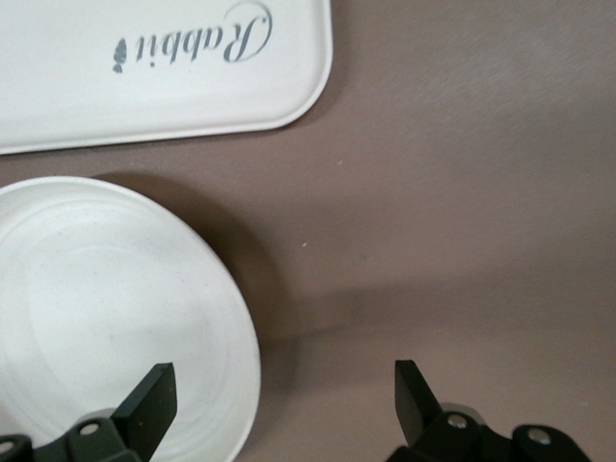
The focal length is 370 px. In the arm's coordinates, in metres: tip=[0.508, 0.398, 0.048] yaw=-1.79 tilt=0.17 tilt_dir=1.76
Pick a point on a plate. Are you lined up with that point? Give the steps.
Plate: at (97, 308)
Going straight down, the gripper lands at: (303, 322)
Error right in the image ≈ -0.124 m
Error up in the image ≈ 0.005 m
Image right, in the arm's axes = (cos(yaw), sin(yaw)) = (cos(-1.79), sin(-1.79)) = (-0.217, -0.976)
Image up, in the arm's axes = (-sin(yaw), cos(yaw)) = (0.976, -0.217)
Move = error right × image right + error up × image up = -0.124 × (-0.217, -0.976) + 0.005 × (0.976, -0.217) = (0.032, 0.120) m
Target = tip + move = (0.508, 0.398) + (0.032, 0.120) = (0.540, 0.518) m
Distance to move = √(0.032² + 0.120²) = 0.124 m
Lined up (within 0.02 m)? 0.124 ≥ 0.02, so no
